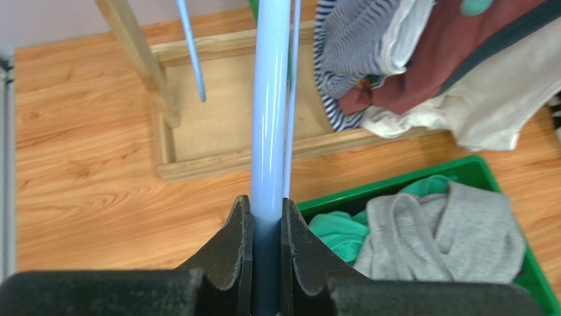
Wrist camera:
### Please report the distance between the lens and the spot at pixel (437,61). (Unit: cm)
37.6

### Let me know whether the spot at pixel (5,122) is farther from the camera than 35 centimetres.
Yep

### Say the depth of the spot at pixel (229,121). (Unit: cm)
59.5

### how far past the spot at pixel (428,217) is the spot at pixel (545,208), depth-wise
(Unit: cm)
15.0

